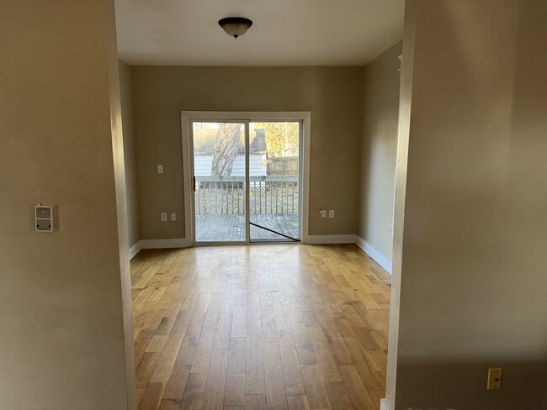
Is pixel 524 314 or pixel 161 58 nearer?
pixel 524 314

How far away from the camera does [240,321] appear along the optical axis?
9.83 feet

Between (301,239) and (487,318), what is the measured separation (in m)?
3.93

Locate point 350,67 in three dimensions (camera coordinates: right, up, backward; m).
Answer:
(1.12, 2.00, -5.15)

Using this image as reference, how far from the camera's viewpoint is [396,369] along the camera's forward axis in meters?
1.70

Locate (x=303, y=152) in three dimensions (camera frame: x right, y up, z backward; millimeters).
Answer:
(447, 787, -5309)

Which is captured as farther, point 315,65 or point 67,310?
point 315,65

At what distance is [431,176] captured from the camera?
5.10 feet

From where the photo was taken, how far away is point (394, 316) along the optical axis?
1706 millimetres

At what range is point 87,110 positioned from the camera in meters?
1.42

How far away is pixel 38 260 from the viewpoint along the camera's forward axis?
1.52 meters

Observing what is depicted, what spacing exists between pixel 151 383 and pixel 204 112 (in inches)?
149

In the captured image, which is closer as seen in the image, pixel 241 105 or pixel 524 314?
pixel 524 314

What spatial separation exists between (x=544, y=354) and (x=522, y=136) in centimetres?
105

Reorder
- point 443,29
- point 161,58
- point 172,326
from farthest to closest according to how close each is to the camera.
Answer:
point 161,58 → point 172,326 → point 443,29

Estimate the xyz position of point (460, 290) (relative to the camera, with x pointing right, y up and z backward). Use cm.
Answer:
(87, -40, -165)

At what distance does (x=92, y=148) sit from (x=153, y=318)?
6.68 feet

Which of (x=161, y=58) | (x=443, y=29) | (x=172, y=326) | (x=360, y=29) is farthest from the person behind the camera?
(x=161, y=58)

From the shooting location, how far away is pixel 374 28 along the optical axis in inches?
136

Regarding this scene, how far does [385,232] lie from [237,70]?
119 inches

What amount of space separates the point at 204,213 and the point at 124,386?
12.7ft

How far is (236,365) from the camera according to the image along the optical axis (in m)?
2.38

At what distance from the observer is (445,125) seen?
152 centimetres
